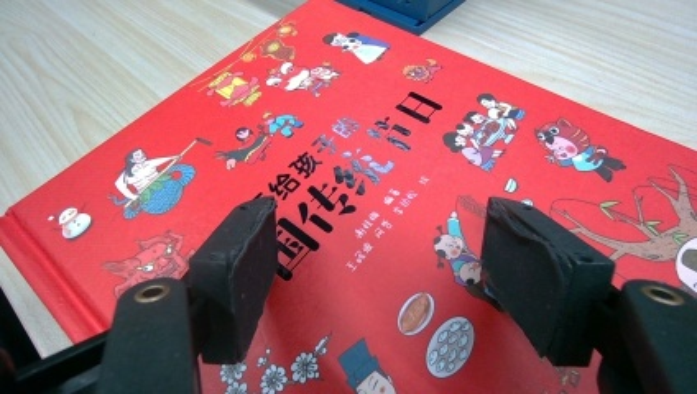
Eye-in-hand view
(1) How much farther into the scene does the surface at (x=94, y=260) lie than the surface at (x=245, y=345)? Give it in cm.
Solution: Around 4.4 centimetres.
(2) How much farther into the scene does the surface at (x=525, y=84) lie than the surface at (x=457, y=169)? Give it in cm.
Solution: Around 2.1 centimetres.
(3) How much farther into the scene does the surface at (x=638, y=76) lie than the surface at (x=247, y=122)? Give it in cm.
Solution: Around 6.2 centimetres.
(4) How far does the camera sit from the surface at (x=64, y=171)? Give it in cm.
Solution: Around 13.4 centimetres.
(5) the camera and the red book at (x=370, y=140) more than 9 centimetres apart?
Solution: Yes.
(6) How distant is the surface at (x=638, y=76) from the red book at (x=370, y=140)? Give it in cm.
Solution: Around 17.9 centimetres.
